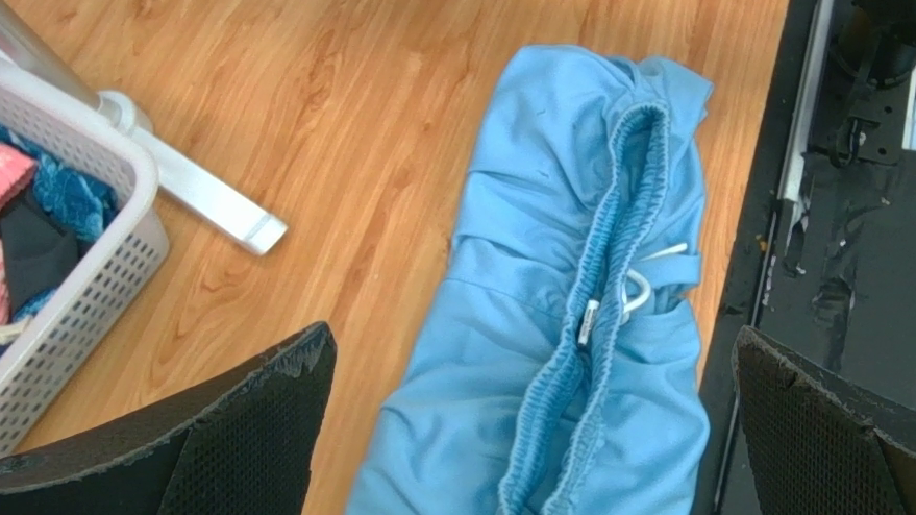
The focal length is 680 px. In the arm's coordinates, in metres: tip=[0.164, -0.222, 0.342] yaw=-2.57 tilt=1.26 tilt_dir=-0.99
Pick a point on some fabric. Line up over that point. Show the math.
Fabric: pixel (523, 490)
Going straight down, the gripper lands at: (554, 469)
Gap right in the image ≈ -0.018 m
Gap up in the image ≈ -0.015 m
Image right, in the arm's axes = (cos(yaw), sin(yaw)) = (cos(-2.57), sin(-2.57)) = (-0.841, -0.541)
Image up, in the arm's axes = (-sin(yaw), cos(yaw)) = (0.541, -0.841)
Move = gap right × image right + gap up × image up = -0.018 × (-0.841, -0.541) + (-0.015) × (0.541, -0.841) = (0.007, 0.022) m
New position = tip + move = (0.164, -0.222) + (0.007, 0.022) = (0.171, -0.200) m
Distance to move = √(0.007² + 0.022²) = 0.023 m
Already lined up (within 0.02 m)? 0.023 ≥ 0.02, so no
